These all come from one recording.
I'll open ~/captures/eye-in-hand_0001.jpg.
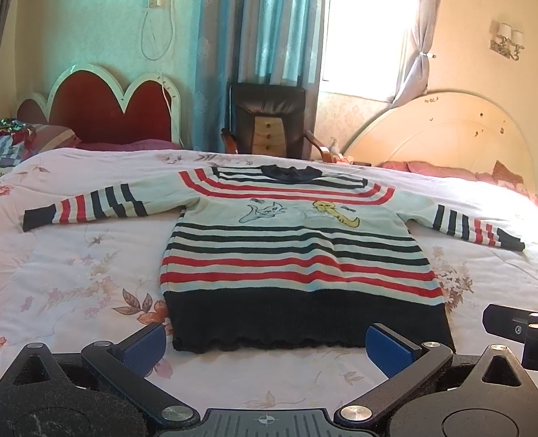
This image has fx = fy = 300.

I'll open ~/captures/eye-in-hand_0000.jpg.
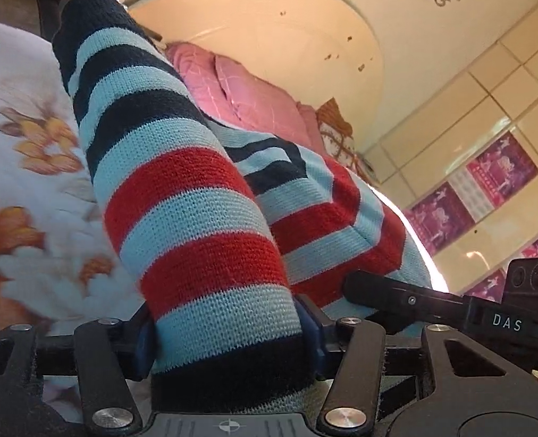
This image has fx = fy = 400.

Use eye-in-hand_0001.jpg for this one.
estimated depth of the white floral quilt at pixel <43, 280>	35.0 centimeters
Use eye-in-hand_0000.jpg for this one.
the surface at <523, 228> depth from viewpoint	238.2 centimeters
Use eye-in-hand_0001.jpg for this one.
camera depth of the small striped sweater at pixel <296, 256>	45.0 centimeters
